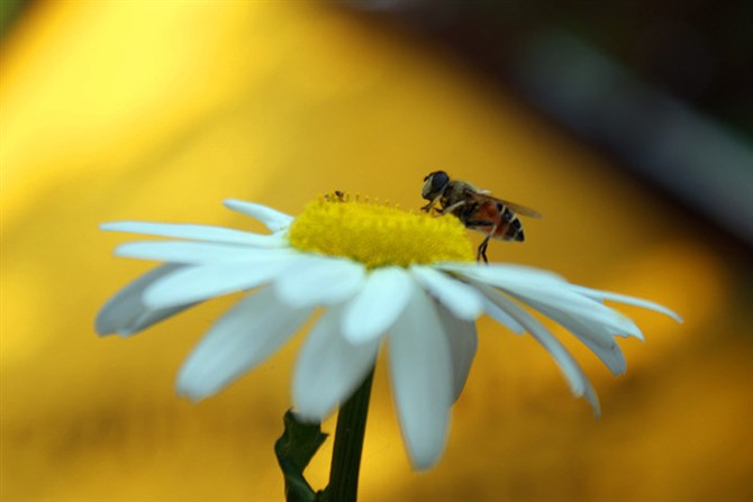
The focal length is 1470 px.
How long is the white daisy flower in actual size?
0.056m
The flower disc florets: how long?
0.020m
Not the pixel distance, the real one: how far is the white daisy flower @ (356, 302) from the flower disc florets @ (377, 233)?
0.020m
